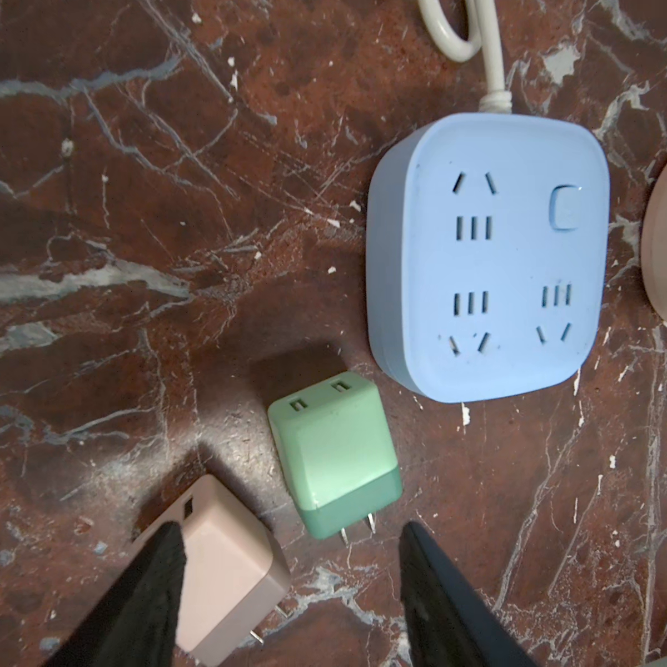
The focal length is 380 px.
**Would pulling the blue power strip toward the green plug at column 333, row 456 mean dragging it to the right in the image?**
no

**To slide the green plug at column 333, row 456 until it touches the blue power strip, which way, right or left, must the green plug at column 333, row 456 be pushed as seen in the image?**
right

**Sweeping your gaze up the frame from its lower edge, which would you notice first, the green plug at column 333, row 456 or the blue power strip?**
the green plug

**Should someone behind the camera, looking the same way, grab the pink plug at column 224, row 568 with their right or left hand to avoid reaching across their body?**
left

